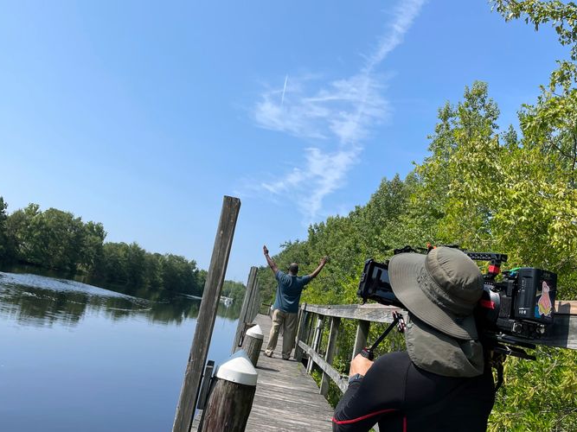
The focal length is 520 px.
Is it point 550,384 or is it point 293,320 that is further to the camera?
point 293,320

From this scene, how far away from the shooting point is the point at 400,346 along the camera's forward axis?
421 inches

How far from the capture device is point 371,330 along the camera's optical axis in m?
10.6

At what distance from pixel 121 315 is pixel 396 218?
23.5 m

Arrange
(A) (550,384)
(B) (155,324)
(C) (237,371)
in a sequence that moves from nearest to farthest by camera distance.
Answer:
1. (C) (237,371)
2. (A) (550,384)
3. (B) (155,324)

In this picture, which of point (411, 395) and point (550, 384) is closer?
point (411, 395)

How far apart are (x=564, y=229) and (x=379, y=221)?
22620mm

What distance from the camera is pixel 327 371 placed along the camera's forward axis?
6.36m

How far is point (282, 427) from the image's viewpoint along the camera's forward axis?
5.20 meters

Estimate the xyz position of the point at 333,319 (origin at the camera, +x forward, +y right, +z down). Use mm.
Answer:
(7380, 645, 1478)

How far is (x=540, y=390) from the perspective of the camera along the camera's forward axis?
5395 millimetres

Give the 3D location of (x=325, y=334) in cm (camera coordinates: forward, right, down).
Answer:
(1665, 120, 384)

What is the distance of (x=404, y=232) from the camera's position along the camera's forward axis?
65.9 feet

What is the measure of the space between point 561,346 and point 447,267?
1.38 ft

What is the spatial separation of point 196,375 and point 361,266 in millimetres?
14906

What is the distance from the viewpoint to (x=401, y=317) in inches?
80.9

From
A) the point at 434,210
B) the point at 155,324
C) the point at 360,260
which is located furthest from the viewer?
the point at 155,324

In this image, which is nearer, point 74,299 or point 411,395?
point 411,395

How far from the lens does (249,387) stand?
2.68m

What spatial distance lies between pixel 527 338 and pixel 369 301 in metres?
3.83

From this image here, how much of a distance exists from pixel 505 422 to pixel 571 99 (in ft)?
13.2

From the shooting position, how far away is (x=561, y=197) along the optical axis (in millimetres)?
6018

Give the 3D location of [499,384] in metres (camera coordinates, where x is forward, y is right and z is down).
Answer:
(1.96, 0.81, 0.65)
